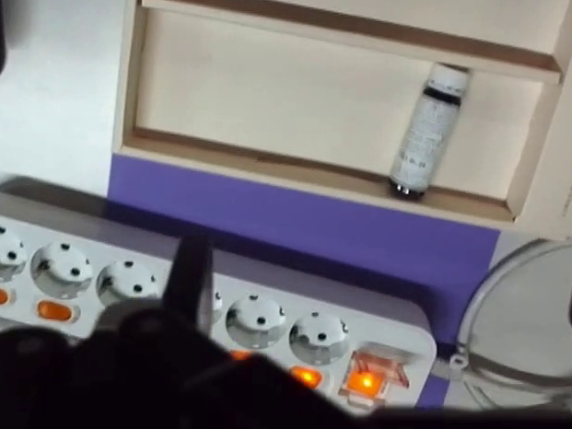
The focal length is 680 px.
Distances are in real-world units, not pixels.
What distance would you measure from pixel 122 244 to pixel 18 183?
0.284ft

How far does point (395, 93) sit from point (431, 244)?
0.353 feet

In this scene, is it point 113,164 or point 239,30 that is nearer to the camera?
point 239,30

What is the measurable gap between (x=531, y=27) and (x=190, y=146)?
0.720 ft

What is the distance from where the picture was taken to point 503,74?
1.302 feet

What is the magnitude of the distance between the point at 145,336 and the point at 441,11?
33.8 centimetres

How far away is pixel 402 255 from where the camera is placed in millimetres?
460

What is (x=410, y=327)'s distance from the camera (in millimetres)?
443

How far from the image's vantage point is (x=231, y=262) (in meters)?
0.448

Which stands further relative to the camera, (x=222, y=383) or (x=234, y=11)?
(x=234, y=11)

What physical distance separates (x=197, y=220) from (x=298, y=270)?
0.253 feet

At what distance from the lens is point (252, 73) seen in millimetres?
413

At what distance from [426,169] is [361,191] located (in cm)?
4.1

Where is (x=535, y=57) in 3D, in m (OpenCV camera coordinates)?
(0.147, -0.093, 0.400)

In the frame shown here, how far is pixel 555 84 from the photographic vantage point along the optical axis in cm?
39.5

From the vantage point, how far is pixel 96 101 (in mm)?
423

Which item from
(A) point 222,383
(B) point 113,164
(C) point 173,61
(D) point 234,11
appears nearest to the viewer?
(A) point 222,383

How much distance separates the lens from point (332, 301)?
441 mm

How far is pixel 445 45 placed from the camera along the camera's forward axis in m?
0.395

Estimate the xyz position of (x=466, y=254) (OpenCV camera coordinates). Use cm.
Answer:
(12.1, 2.7, 46.0)

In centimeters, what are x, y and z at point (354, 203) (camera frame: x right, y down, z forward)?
(4.5, -0.7, 44.7)

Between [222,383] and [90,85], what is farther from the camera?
[90,85]

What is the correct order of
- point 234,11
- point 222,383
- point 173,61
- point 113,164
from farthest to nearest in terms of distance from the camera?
point 113,164
point 173,61
point 234,11
point 222,383
